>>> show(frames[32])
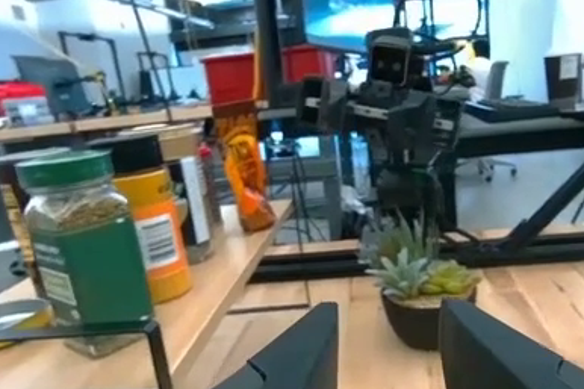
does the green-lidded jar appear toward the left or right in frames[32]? left
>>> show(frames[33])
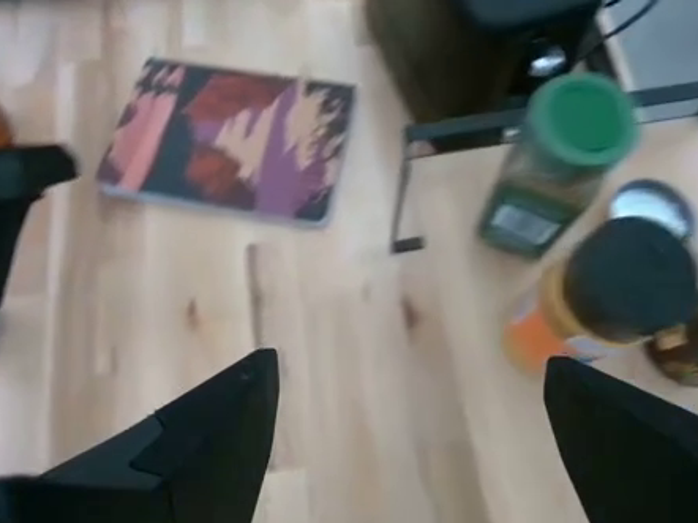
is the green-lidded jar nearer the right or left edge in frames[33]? right
